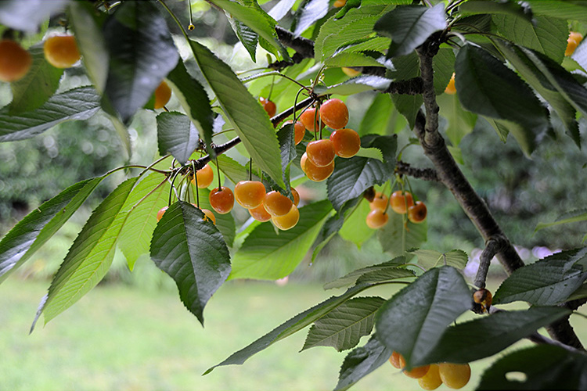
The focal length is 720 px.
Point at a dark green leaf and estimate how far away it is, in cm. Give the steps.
Position in the image: (489, 335)
Endpoints: (412, 363), (567, 310)
Size in the image = √((567 − 412)² + (363 − 310)²) = 164 px
True size ≈ 8.5 cm
Distance = focal length × true size ÷ size in the image = 720 × 8.5 ÷ 164 = 37.3 cm
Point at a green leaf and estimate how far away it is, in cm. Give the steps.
Position in the image: (289, 328)
Endpoints: (203, 373), (368, 285)
Size in the image = √((368 − 203)² + (373 − 285)²) = 187 px
True size ≈ 11.7 cm
Distance = focal length × true size ÷ size in the image = 720 × 11.7 ÷ 187 = 45.0 cm
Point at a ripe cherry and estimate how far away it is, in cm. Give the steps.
Position in the image: (61, 51)
Endpoints: (43, 44), (79, 59)
Size in the image = √((79 − 43)² + (59 − 44)²) = 39 px
True size ≈ 2.0 cm
Distance = focal length × true size ÷ size in the image = 720 × 2.0 ÷ 39 = 36.9 cm
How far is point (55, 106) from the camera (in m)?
0.461
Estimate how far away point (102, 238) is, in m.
0.507
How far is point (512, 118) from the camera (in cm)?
37.2
